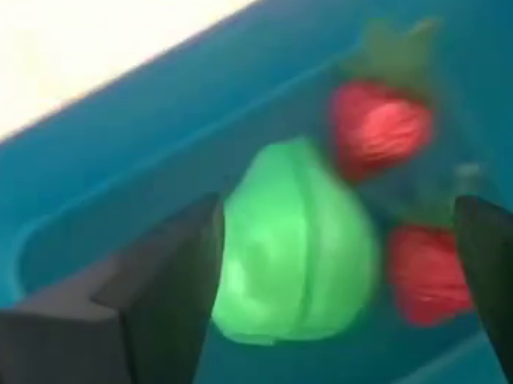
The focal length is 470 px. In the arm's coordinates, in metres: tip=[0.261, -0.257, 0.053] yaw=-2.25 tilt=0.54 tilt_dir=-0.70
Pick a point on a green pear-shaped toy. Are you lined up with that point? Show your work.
Green pear-shaped toy: pixel (300, 264)
Going straight down, the gripper lands at: (329, 228)
Offset right in the picture: about -0.007 m
Offset up in the picture: about -0.009 m
Picture right, in the arm's axes = (cos(yaw), sin(yaw)) = (cos(-2.25), sin(-2.25)) = (-0.628, -0.778)
Picture up, in the arm's axes = (-sin(yaw), cos(yaw)) = (0.778, -0.628)
Move = offset right * picture right + offset up * picture up = -0.007 * (-0.628, -0.778) + (-0.009) * (0.778, -0.628) = (-0.003, 0.011) m
Target = tip + move = (0.261, -0.257) + (-0.003, 0.011) = (0.258, -0.246) m
Length of the move = sqrt((-0.003)^2 + 0.011^2) = 0.011 m
Lined up (within 0.02 m)? 0.011 < 0.02, so yes
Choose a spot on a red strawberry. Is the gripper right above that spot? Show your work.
Red strawberry: pixel (423, 268)
Going straight down, the gripper lands at: (329, 228)
Offset right in the picture: about 0.030 m
Offset up in the picture: about -0.012 m
Picture right, in the arm's axes = (cos(yaw), sin(yaw)) = (cos(-2.25), sin(-2.25)) = (-0.628, -0.778)
Picture up, in the arm's axes = (-sin(yaw), cos(yaw)) = (0.778, -0.628)
Move = offset right * picture right + offset up * picture up = 0.030 * (-0.628, -0.778) + (-0.012) * (0.778, -0.628) = (-0.028, -0.016) m
Target = tip + move = (0.261, -0.257) + (-0.028, -0.016) = (0.233, -0.273) m
Length of the move = sqrt((-0.028)^2 + (-0.016)^2) = 0.032 m
Lined up (within 0.02 m)? 0.032 >= 0.02, so no
